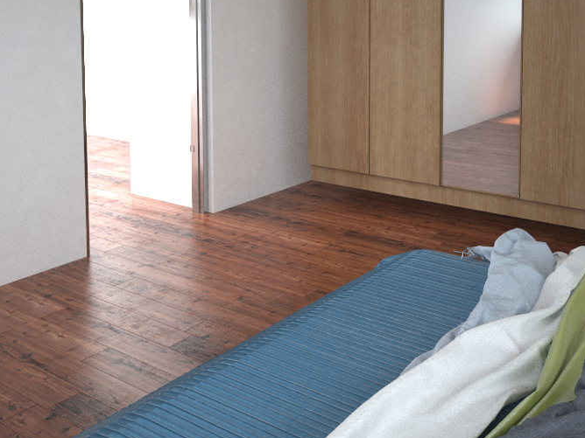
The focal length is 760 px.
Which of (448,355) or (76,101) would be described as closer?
(448,355)

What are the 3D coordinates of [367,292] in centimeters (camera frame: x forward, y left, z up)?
(267, -25, -23)

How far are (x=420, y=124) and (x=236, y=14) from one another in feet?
4.10

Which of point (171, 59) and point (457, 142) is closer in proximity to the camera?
point (457, 142)

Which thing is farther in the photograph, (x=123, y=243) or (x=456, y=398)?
(x=123, y=243)

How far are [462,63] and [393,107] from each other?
49cm

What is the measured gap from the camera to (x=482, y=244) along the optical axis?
13.5ft

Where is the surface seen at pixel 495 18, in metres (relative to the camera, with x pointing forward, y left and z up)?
(3.91, -1.05, 1.03)

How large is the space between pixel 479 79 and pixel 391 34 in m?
0.56

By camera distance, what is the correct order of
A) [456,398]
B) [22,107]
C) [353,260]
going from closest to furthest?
[456,398] < [22,107] < [353,260]

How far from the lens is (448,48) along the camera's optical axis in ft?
13.5

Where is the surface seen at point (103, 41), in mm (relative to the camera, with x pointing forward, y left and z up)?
(6582, 1681, 1555)

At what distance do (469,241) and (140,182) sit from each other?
81.5 inches

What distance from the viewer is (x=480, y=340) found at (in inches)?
85.7

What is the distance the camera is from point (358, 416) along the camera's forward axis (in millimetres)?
1740

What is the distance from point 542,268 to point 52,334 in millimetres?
1812

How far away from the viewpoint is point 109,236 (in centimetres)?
416

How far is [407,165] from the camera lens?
4.41 meters

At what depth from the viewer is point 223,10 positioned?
433 centimetres

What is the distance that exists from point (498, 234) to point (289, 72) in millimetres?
1658

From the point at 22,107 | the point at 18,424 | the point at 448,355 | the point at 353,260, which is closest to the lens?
the point at 448,355

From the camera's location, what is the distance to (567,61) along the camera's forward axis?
3.75 meters

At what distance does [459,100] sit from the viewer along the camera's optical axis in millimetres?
4146
